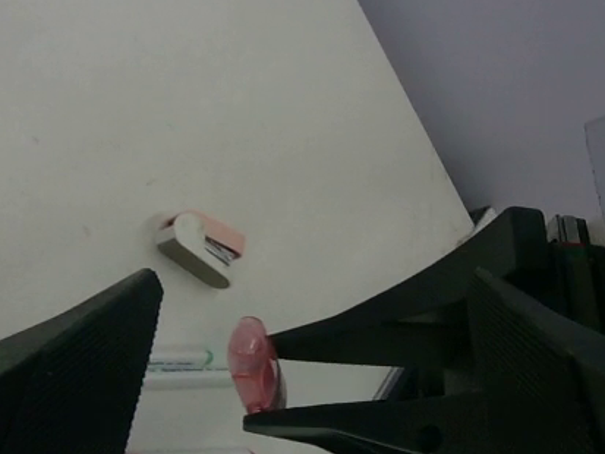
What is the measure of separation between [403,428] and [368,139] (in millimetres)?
484

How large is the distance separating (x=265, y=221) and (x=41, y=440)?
15.51 inches

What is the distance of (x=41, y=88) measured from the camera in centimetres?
38.2

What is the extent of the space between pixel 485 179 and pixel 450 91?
130 millimetres

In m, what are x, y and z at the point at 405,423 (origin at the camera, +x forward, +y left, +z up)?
(0.174, -0.032, -0.060)

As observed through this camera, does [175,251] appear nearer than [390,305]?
No

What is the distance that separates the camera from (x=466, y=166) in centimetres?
77.2

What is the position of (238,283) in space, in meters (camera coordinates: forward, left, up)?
(0.455, 0.050, -0.044)

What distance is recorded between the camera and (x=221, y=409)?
417mm

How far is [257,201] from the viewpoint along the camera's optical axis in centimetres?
49.1

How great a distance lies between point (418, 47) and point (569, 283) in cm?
62.5

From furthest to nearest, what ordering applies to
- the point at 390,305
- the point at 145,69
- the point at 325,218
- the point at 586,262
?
the point at 325,218 → the point at 145,69 → the point at 390,305 → the point at 586,262

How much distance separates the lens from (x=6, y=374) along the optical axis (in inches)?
3.60

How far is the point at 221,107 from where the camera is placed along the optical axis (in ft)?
1.608

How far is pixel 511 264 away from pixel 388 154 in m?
0.506

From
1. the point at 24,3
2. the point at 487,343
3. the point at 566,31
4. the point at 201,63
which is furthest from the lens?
the point at 566,31

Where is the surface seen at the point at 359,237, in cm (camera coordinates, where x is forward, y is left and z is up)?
(57.7, -5.8, -1.1)

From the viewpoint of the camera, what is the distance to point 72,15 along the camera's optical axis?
0.411 meters

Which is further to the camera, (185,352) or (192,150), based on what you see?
(192,150)

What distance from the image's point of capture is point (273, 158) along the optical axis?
1.696ft

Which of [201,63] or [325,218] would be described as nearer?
[201,63]

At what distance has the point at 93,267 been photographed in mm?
377

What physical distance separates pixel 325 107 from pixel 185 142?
19.0 centimetres
